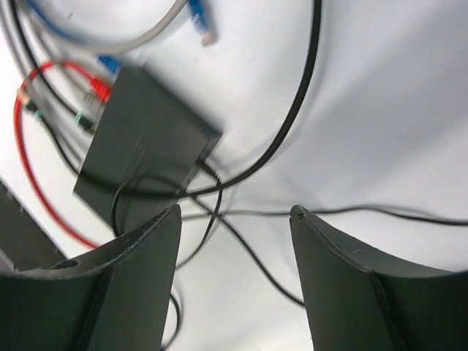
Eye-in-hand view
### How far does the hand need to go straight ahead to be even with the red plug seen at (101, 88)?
It's 15.3 centimeters.

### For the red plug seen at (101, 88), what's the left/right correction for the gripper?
Should be 12.7 centimeters to the left.

